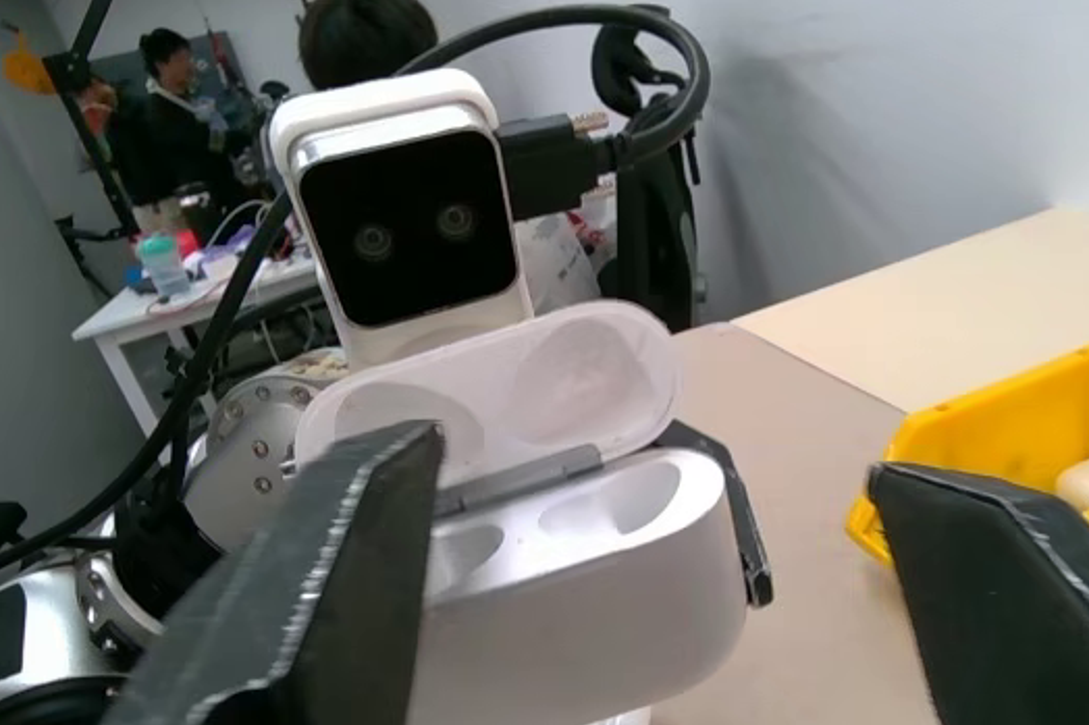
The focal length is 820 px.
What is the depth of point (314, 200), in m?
0.165
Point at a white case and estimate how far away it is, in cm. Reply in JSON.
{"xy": [587, 595], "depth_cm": 10.8}
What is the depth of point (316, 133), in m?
0.170
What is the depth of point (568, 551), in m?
0.110
